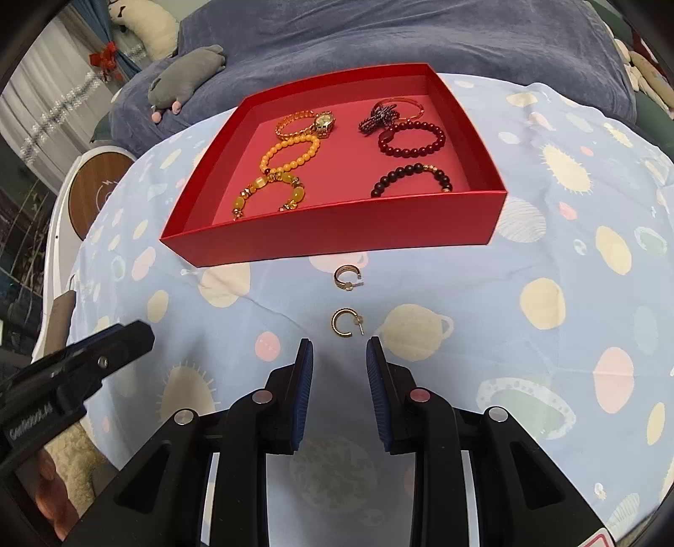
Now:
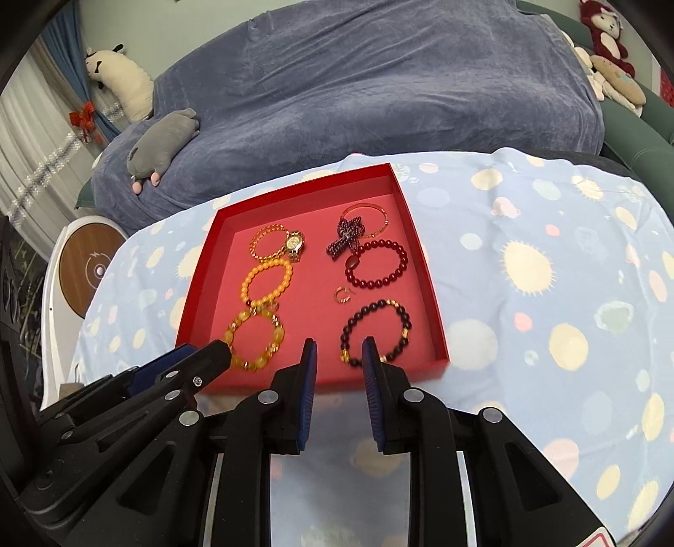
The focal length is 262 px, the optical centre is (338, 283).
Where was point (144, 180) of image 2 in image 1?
[165, 110]
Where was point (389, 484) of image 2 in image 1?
[424, 374]
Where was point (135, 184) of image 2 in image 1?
[155, 114]
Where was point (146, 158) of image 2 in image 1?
[168, 87]
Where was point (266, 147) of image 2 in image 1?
[295, 75]
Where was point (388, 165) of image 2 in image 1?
[425, 65]
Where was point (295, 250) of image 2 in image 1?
[325, 126]
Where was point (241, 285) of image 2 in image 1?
[261, 157]
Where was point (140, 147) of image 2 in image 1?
[163, 78]
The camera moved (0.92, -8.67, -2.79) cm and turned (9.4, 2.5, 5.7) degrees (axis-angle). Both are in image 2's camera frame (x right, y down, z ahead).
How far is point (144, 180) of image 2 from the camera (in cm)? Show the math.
Match in image 1: (165, 110)
Lens distortion: too large to triangulate
Estimated depth ≈ 87.0 cm
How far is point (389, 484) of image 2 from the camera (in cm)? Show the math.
Match in image 1: (424, 374)
Lens distortion: too large to triangulate
Estimated depth ≈ 15.2 cm
